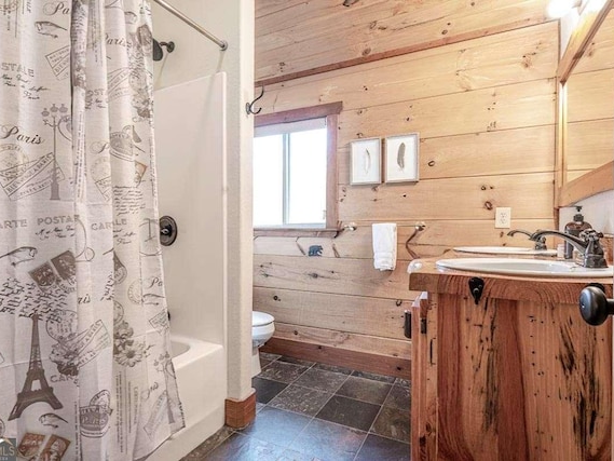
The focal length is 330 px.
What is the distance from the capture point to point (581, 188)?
1403 millimetres

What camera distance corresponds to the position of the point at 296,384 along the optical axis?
1998mm

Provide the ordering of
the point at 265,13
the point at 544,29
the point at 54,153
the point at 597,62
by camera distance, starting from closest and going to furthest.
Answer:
the point at 54,153
the point at 597,62
the point at 544,29
the point at 265,13

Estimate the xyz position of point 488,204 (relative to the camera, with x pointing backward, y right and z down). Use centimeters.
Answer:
(-194, 104, -15)

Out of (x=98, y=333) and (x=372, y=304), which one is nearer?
(x=98, y=333)

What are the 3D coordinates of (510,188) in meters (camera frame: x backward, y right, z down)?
(-1.90, 1.14, -0.23)

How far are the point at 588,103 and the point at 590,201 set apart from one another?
1.30ft

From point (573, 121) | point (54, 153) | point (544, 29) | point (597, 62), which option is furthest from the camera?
point (544, 29)

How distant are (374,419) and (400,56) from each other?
212 cm

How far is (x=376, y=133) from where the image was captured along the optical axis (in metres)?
2.18

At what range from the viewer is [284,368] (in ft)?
7.29

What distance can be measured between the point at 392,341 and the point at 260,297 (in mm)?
1006

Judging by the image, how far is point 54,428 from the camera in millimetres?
819

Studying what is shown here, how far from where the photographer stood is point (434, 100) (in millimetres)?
2050

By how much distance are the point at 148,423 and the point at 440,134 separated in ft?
6.69

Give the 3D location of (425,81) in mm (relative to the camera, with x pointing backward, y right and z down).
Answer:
(-2071, 729, -921)

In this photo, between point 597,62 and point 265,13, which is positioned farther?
point 265,13

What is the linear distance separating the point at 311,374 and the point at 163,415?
125cm

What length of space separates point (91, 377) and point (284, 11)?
8.61 ft

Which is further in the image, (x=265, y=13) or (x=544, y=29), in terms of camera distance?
(x=265, y=13)

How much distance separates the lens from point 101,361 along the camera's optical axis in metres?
0.87

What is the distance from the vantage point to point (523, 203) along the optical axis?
6.16ft

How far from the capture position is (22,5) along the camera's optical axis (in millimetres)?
788
